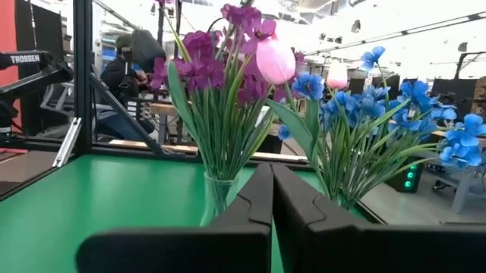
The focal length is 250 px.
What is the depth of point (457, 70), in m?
3.508
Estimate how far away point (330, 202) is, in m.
0.069
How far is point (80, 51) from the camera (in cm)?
65.7
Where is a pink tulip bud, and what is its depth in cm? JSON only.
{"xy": [276, 59], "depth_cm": 22.2}
